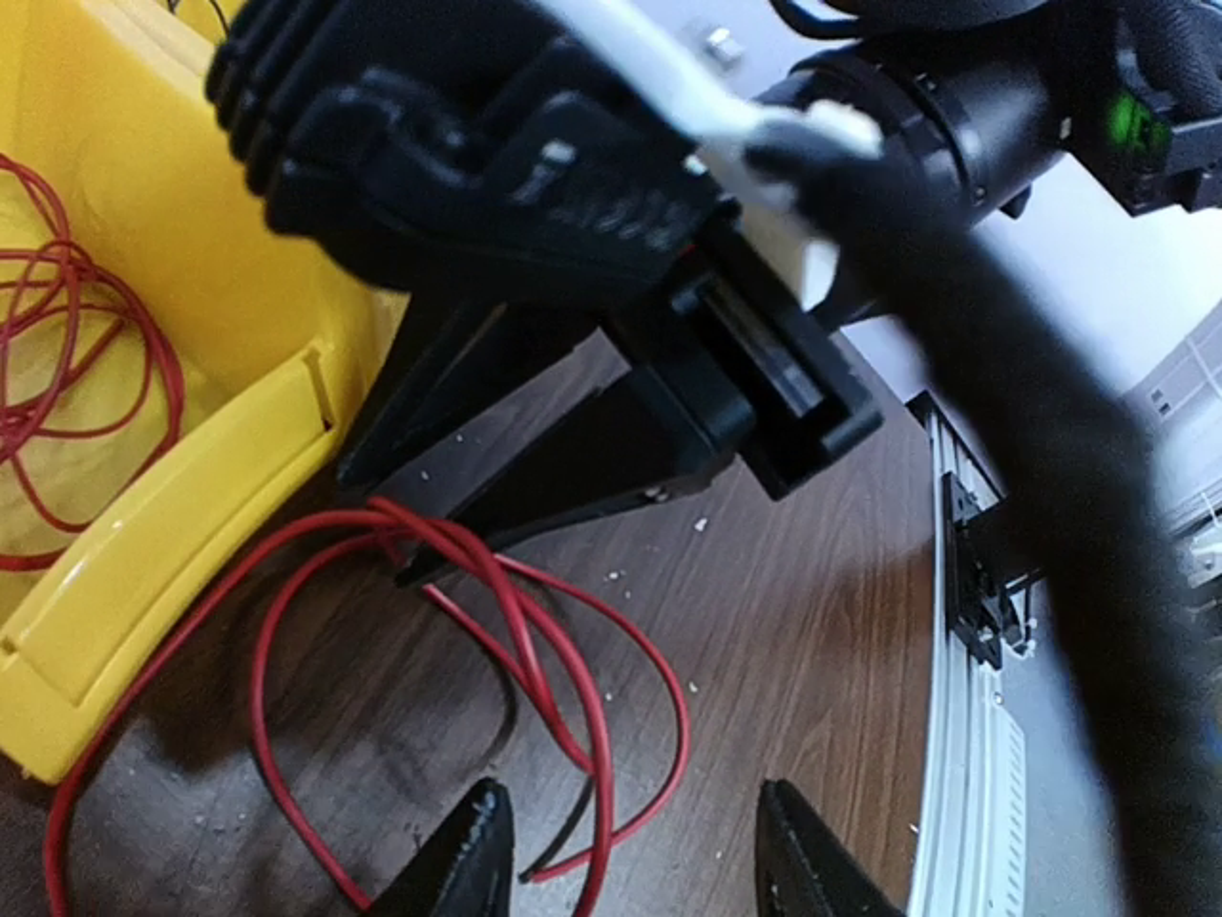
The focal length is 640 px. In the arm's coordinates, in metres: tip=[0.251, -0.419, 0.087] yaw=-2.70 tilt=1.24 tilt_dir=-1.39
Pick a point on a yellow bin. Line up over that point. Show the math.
Yellow bin: pixel (273, 333)
Spot straight below the gripper: (452, 850)
Gap right in the picture: about -0.086 m
Gap up in the picture: about 0.096 m
Picture right, in the arm's axes = (cos(yaw), sin(yaw)) = (cos(-2.70), sin(-2.70)) = (-0.904, -0.427)
Picture up, in the arm's axes = (-sin(yaw), cos(yaw)) = (0.427, -0.904)
Move = gap right * picture right + gap up * picture up = -0.086 * (-0.904, -0.427) + 0.096 * (0.427, -0.904) = (0.119, -0.050) m
New position = tip + move = (0.251, -0.419) + (0.119, -0.050) = (0.370, -0.469) m
Distance to move = sqrt(0.119^2 + (-0.050)^2) = 0.129 m
Lined up already (within 0.02 m)? 0.129 >= 0.02, so no
